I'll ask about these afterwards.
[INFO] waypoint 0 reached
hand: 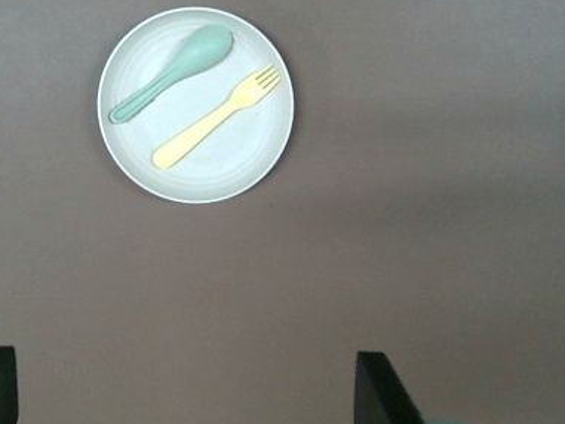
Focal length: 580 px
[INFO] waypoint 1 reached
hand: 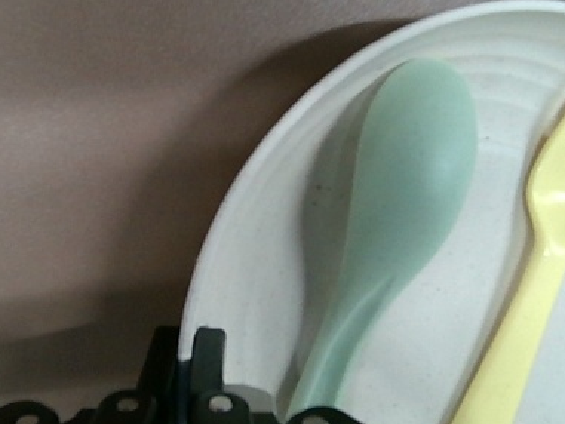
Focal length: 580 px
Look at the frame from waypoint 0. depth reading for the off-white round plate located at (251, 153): 0.602 m
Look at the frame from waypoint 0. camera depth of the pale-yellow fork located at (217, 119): 0.588 m
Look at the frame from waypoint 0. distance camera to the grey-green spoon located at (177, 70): 0.569 m
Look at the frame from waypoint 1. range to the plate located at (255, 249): 0.155 m
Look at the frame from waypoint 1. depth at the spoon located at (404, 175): 0.153 m
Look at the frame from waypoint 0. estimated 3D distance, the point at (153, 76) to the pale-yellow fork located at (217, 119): 0.079 m
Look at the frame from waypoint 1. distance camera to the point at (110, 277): 0.156 m
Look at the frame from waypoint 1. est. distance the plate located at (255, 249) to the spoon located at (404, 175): 0.043 m
